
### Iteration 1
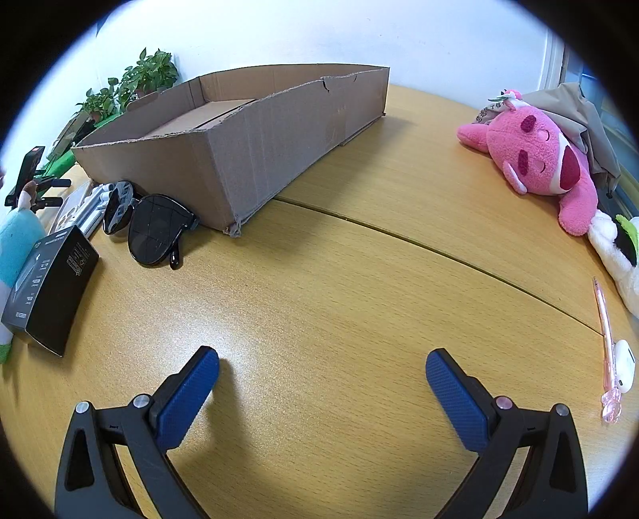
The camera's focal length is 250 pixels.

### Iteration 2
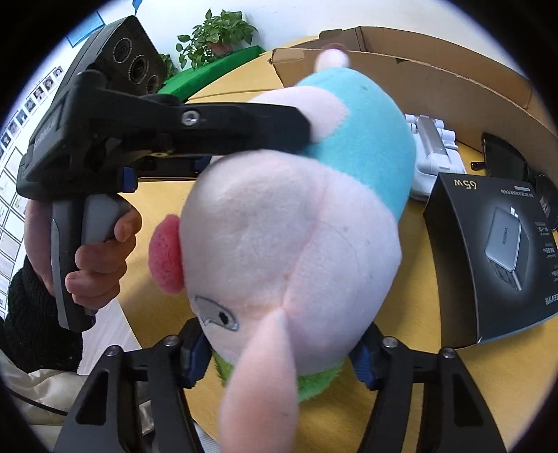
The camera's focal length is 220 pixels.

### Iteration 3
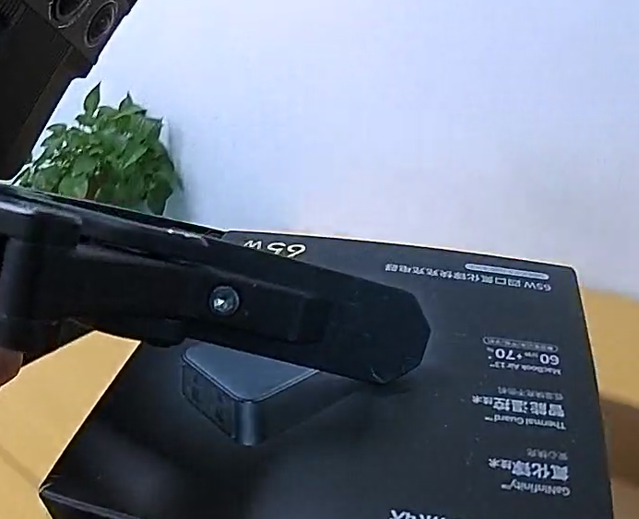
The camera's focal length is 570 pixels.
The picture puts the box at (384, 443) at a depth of 3.7 inches.
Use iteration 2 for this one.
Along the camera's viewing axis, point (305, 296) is 2.6 inches out.
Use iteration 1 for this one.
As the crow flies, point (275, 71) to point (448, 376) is 20.8 inches.
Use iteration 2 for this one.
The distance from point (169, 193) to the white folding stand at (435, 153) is 11.5 inches.
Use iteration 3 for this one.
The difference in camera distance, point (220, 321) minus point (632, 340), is -24.3 inches.
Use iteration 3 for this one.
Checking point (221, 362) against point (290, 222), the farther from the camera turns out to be point (290, 222).
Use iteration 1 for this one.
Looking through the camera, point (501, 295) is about 5.5 inches away.
